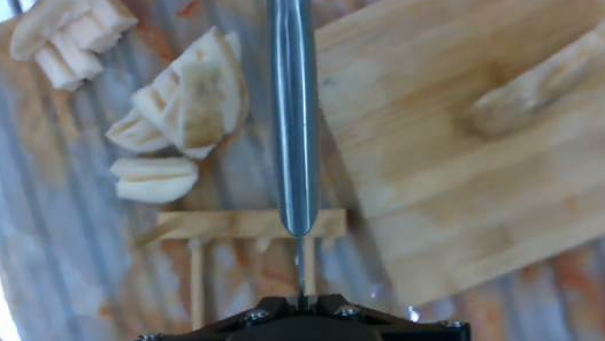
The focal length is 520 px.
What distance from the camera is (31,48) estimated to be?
1.382 feet

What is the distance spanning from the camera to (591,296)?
427 millimetres

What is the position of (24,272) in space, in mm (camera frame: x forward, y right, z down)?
(462, -244, 89)

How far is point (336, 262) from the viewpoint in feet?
1.449

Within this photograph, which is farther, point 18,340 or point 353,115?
point 18,340

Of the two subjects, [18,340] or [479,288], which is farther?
[18,340]

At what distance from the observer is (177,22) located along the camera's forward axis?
446 mm

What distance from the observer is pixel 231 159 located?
1.461ft

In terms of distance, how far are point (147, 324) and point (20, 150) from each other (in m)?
0.188

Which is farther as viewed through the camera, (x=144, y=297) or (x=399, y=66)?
(x=144, y=297)

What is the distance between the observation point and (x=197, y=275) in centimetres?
44.5

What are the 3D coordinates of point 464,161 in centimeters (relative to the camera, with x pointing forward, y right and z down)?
(41.4, 12.9, -0.7)

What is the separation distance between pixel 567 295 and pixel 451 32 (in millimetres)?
235

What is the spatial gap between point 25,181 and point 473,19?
1.318 ft

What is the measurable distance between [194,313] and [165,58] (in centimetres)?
22.1

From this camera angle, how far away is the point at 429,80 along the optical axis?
1.359ft

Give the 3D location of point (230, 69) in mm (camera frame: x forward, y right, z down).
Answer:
(405, -56, -79)

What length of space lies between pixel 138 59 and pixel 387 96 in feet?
0.704

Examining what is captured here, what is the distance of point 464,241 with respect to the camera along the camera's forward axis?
1.365 feet

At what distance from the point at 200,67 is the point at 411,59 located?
166 mm

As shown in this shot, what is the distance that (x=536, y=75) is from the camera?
0.383 m
